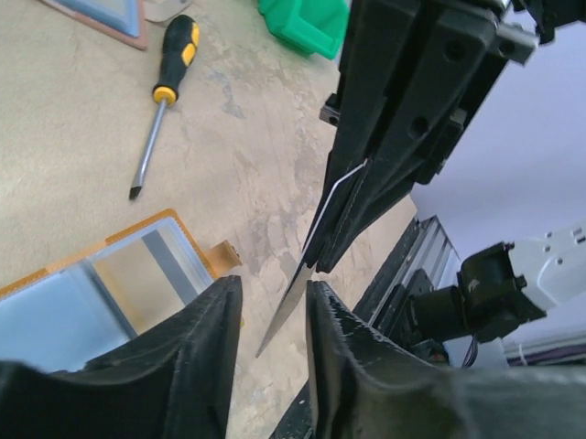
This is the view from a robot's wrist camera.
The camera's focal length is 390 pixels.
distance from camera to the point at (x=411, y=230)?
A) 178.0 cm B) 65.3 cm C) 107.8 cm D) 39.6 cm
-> B
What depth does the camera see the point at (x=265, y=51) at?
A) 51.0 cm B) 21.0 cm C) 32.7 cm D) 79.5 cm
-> A
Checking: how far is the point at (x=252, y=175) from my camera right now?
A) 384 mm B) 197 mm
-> A
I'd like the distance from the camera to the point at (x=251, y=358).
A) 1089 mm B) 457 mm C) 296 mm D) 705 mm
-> C
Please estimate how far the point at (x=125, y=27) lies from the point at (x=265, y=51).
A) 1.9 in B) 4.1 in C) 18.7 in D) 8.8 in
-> D
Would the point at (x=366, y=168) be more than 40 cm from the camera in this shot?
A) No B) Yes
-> A
